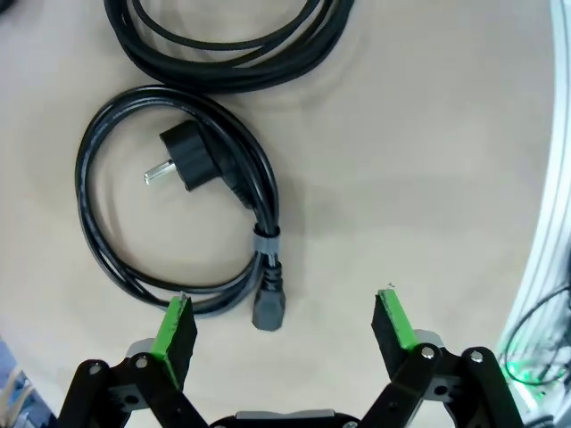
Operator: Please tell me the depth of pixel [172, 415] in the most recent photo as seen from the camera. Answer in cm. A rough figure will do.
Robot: 7 centimetres
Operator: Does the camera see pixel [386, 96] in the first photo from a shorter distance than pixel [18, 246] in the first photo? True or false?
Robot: True
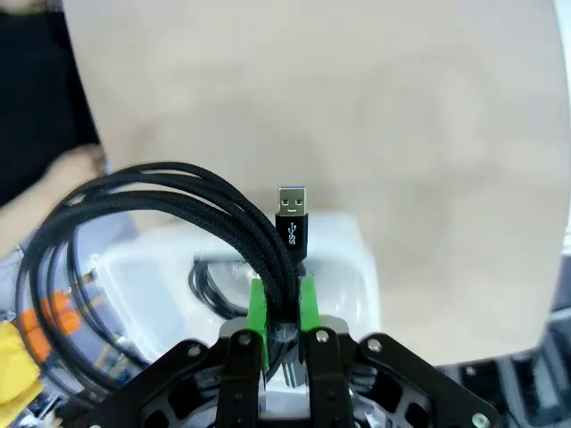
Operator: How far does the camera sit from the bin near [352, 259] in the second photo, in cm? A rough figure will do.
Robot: 26 centimetres
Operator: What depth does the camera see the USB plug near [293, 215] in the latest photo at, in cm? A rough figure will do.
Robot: 14 centimetres
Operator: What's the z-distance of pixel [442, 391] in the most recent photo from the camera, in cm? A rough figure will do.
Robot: 8 centimetres
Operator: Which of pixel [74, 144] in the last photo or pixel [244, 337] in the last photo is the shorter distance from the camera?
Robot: Pixel [244, 337] in the last photo
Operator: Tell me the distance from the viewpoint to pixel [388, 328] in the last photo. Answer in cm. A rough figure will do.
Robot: 43 centimetres
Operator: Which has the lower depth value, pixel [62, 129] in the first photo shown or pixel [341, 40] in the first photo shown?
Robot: Pixel [341, 40] in the first photo shown
